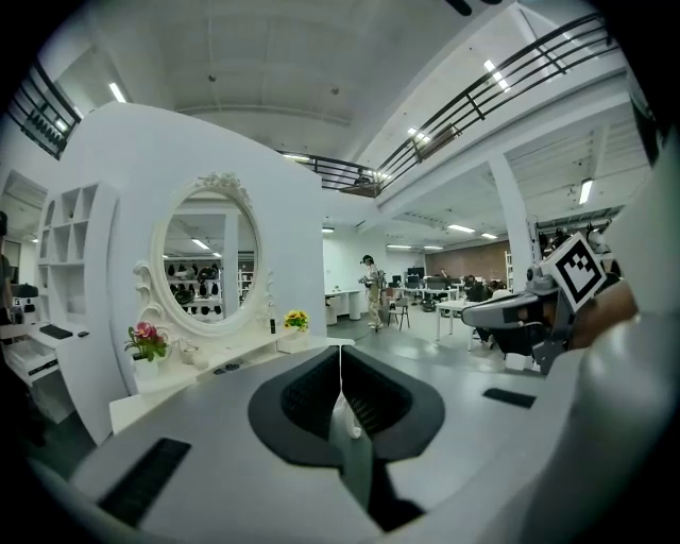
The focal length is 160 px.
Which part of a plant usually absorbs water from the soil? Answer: The roots
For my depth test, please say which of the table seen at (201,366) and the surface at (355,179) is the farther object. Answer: The surface at (355,179).
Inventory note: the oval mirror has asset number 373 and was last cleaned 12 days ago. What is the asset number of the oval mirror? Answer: The oval mirror's asset number is 373.
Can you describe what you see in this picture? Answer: Through a fisheye view past a dark gripper, I see a white vanity with an ornate oval mirror and flowers, in a large open workspace with desks, people and an upper level with railings.
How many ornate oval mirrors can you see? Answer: There is one ornate oval mirror.
